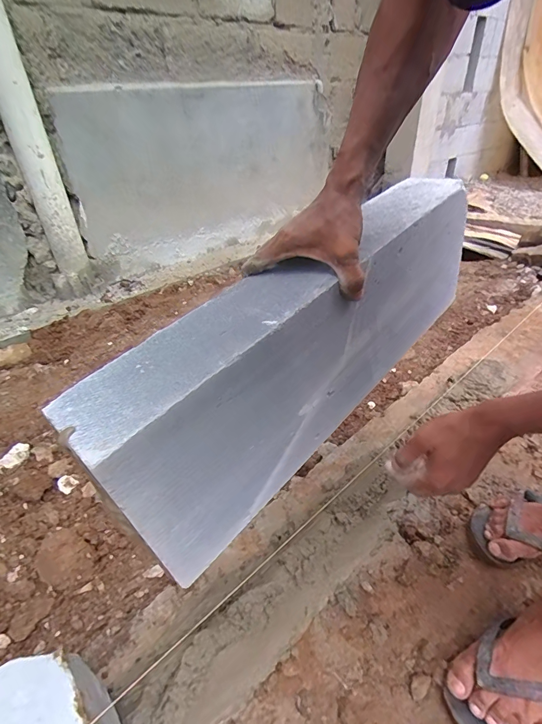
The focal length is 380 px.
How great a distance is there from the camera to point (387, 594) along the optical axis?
0.575 metres

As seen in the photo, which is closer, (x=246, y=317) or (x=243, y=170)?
(x=246, y=317)

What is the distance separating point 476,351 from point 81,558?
1057mm

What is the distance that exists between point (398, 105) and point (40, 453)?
944mm

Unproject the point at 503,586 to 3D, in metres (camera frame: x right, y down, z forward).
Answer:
(0.358, 0.345, 0.578)

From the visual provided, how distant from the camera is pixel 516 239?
5.893 feet

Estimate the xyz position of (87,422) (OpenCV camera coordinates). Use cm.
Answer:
(-13.5, 4.5, 27.6)

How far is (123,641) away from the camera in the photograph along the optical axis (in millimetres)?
545

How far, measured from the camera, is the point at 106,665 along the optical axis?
0.520 metres

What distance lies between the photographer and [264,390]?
0.347 metres

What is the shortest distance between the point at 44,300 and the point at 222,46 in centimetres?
115.8

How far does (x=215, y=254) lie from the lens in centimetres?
170.5

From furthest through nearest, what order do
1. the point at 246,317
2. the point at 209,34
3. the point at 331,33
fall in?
the point at 331,33 > the point at 209,34 > the point at 246,317

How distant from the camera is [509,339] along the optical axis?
3.562 feet

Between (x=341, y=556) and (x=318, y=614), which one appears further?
(x=341, y=556)

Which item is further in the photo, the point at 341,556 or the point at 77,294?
the point at 77,294

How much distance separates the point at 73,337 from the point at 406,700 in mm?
1209

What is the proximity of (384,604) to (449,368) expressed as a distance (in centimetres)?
64.2

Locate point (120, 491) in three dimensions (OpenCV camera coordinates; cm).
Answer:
(-10.7, 9.2, 26.7)

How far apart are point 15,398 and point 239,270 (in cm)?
98.2

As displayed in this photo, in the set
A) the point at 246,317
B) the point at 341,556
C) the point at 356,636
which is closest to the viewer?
the point at 246,317

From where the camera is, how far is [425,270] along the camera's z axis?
50.8 cm

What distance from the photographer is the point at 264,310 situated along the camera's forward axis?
35.3cm
